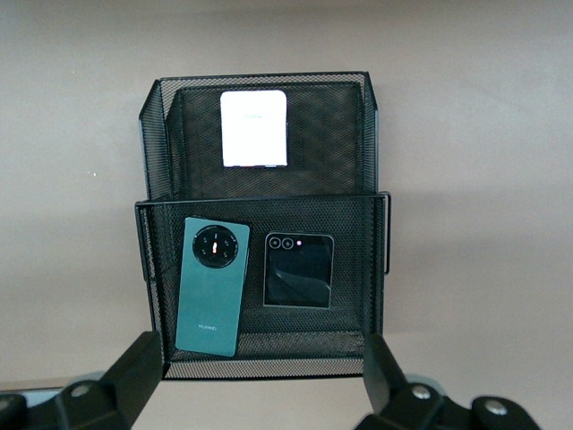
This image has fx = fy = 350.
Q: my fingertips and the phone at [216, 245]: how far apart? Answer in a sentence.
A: The phone at [216, 245] is 0.214 m away.
